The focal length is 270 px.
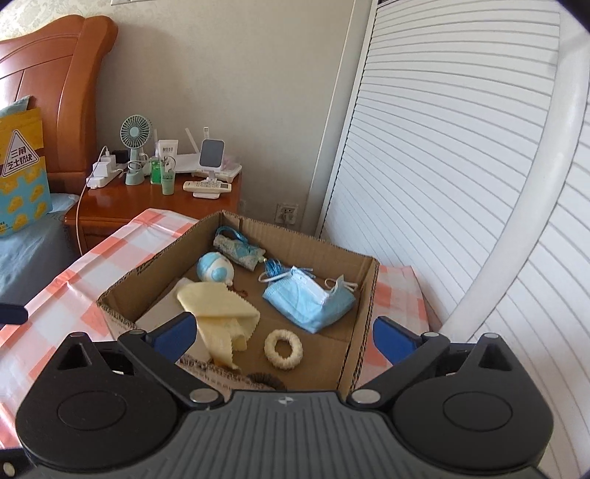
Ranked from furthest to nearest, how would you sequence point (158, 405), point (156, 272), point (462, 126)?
1. point (462, 126)
2. point (156, 272)
3. point (158, 405)

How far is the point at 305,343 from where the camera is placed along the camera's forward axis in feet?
1.000

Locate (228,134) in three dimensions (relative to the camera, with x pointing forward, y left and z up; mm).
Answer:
(896, 201, 417)

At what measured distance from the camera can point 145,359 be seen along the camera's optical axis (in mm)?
67

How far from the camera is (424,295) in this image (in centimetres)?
45.7

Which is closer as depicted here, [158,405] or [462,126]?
[158,405]

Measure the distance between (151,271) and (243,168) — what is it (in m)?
0.759

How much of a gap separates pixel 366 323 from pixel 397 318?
0.471 ft

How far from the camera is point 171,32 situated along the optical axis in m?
0.636

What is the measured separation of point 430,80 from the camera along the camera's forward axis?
0.428 m

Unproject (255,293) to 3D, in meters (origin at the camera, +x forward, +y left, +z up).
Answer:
(0.366, 0.041, -0.055)

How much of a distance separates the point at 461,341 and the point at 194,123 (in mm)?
968

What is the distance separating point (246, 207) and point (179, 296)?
84.9 cm

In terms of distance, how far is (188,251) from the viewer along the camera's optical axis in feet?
1.210

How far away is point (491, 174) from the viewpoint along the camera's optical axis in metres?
0.307

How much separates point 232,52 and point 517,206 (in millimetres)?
896

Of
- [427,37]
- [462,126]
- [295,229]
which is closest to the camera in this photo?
[462,126]

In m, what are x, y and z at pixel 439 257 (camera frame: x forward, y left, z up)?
(0.427, -0.268, -0.008)

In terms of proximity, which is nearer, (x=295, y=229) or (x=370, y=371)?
(x=370, y=371)

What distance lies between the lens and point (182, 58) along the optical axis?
701mm

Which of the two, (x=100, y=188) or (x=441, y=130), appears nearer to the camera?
(x=441, y=130)

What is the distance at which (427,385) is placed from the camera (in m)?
0.056

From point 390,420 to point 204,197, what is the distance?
744 millimetres
